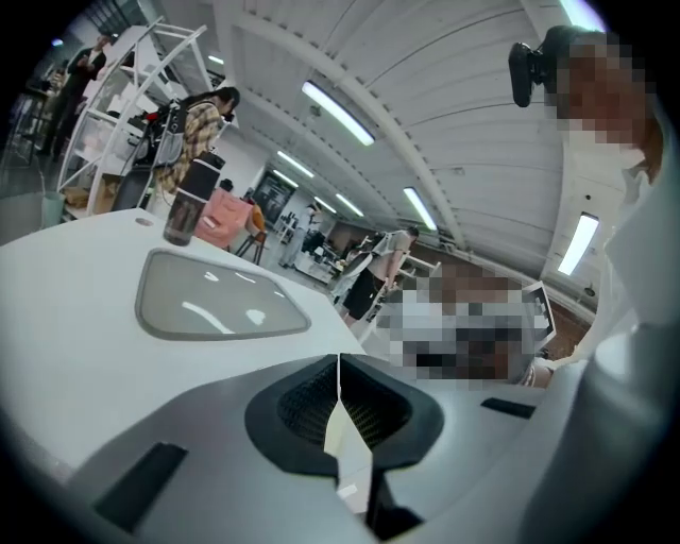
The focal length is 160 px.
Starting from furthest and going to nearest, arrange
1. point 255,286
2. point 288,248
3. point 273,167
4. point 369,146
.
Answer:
1. point 273,167
2. point 288,248
3. point 369,146
4. point 255,286

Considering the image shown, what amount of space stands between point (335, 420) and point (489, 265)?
4.160 m

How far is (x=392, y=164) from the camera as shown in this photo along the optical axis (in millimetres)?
2641

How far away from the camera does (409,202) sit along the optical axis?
3.600m

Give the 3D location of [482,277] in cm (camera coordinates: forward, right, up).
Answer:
(290.5, 320.9, -7.3)

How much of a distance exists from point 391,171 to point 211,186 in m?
3.474

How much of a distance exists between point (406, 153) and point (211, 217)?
2876 mm

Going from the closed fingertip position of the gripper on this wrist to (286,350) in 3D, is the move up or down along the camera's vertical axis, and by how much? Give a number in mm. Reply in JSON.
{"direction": "down", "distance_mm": 94}

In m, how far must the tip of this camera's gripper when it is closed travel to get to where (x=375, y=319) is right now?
1.491

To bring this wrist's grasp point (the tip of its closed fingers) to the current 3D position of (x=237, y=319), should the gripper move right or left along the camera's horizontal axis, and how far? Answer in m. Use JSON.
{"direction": "left", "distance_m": 0.203}

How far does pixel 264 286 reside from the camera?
460 mm

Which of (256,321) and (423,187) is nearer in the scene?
(256,321)

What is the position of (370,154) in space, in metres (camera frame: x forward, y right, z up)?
(2.742, 0.611, 2.396)

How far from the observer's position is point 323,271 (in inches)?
163.98

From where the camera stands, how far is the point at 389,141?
2054 mm

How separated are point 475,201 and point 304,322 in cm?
322.7

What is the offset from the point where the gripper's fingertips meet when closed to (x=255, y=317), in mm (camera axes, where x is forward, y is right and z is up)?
(203, -186, -37)

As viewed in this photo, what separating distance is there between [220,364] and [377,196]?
187.06 inches

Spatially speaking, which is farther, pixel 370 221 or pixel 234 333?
pixel 370 221

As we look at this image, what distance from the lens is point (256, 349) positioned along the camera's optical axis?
0.244 meters

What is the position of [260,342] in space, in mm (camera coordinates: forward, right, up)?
(264, -144, -125)

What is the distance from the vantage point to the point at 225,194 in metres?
1.986

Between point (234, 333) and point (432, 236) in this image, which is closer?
point (234, 333)

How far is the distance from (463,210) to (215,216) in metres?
4.172

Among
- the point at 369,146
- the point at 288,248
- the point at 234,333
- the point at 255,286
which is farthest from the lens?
the point at 288,248

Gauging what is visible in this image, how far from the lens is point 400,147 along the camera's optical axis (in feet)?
6.265

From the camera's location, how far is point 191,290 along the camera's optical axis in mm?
247
